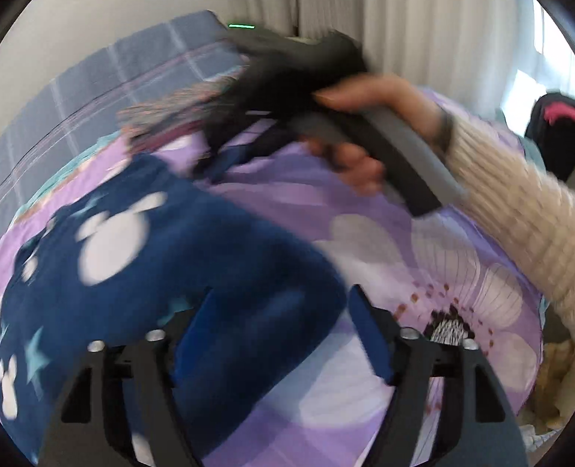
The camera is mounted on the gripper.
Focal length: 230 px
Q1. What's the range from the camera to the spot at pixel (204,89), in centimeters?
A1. The spot at pixel (204,89) sits about 34.5cm away.

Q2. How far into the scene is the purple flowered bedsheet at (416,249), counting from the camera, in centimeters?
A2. Approximately 17.3cm.

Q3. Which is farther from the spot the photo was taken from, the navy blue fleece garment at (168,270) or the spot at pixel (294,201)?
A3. Looks like the spot at pixel (294,201).

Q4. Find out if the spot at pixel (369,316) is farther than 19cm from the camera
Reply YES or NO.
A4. NO

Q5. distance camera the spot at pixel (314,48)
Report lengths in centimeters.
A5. Its depth is about 9.8cm.

